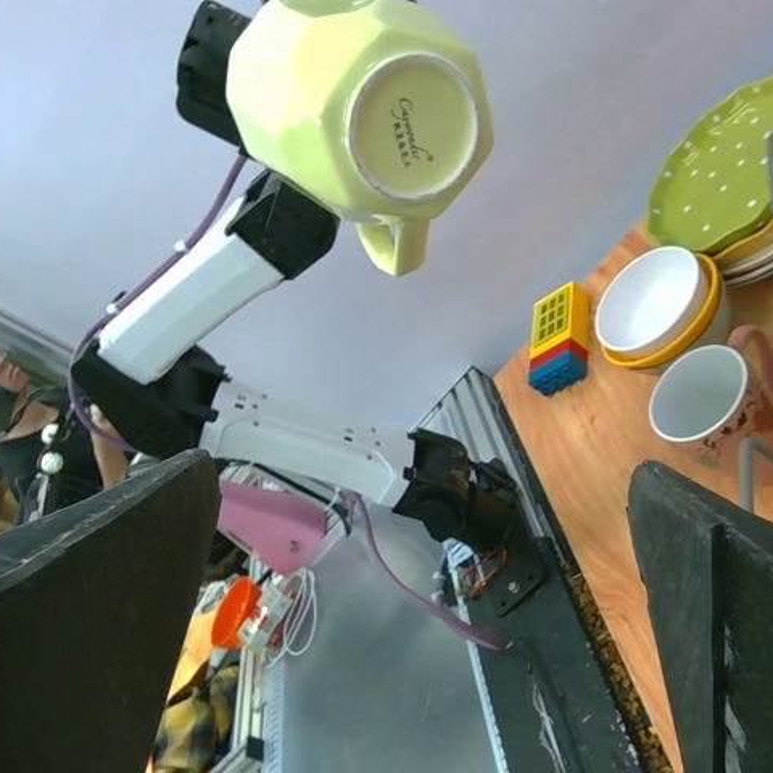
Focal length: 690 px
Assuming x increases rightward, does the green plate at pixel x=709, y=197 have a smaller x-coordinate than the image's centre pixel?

No.

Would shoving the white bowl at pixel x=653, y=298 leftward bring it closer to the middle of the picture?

Yes.

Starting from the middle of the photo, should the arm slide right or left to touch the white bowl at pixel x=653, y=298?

Right.

